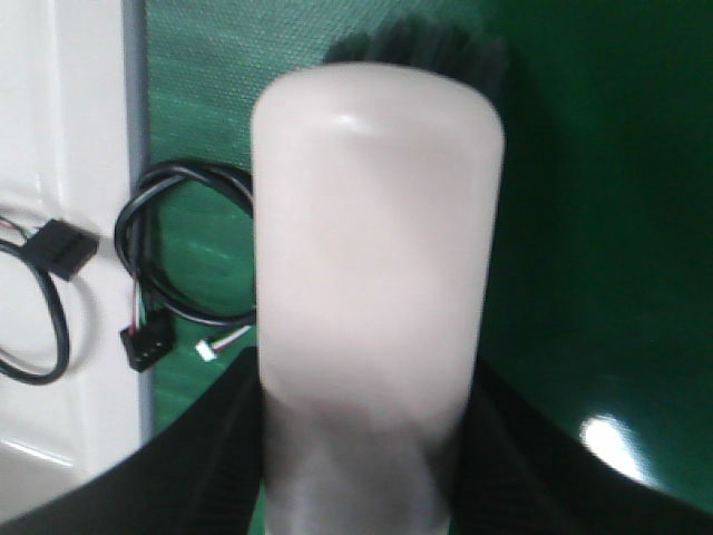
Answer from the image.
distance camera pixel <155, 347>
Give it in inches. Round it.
7 inches
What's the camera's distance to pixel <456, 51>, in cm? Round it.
13 centimetres
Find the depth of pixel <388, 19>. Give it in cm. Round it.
13 centimetres
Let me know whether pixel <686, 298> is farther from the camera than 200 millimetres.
no
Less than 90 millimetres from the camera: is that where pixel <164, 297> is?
no
